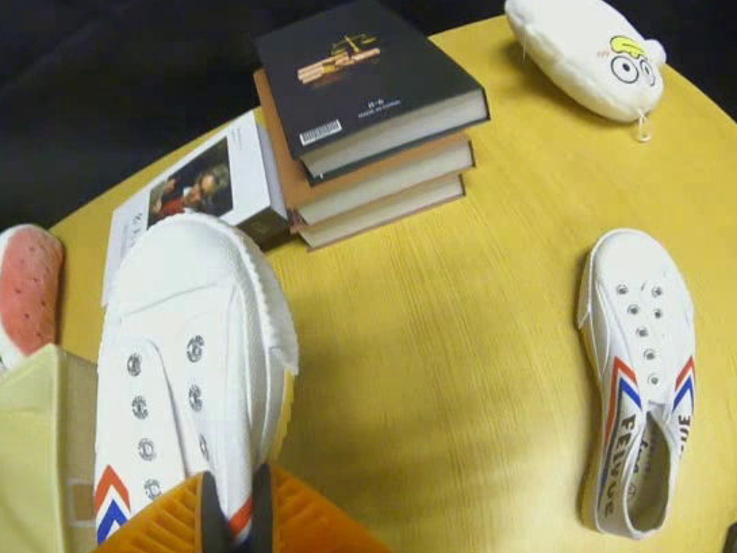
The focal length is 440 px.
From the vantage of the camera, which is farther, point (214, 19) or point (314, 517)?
point (214, 19)

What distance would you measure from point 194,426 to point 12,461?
0.379 m

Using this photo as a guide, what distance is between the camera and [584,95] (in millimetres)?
384

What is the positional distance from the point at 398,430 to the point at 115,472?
9.72 inches

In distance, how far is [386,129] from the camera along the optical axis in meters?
0.341

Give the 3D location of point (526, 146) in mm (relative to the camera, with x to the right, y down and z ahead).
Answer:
(175, -154, 433)

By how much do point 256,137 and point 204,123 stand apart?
33.2cm

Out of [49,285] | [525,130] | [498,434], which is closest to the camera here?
[498,434]

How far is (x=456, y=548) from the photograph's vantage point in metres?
0.271

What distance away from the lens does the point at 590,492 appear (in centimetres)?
25.0

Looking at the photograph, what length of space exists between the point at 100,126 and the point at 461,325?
2.245 feet

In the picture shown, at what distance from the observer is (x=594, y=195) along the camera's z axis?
380 mm

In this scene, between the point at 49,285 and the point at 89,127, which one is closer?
the point at 49,285

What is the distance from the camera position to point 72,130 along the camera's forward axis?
23.89 inches

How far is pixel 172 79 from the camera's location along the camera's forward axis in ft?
2.007

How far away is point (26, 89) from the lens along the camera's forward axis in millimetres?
506

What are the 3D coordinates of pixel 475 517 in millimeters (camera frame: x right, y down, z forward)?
(94, 198, 280)

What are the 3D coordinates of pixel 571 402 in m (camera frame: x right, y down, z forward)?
(0.161, 0.102, 0.302)

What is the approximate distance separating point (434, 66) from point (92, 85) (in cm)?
56.0

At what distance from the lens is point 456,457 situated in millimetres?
311

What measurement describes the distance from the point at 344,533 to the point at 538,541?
0.255 m

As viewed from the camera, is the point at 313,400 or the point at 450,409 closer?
the point at 450,409

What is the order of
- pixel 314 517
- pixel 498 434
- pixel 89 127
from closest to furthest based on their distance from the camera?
pixel 314 517, pixel 498 434, pixel 89 127
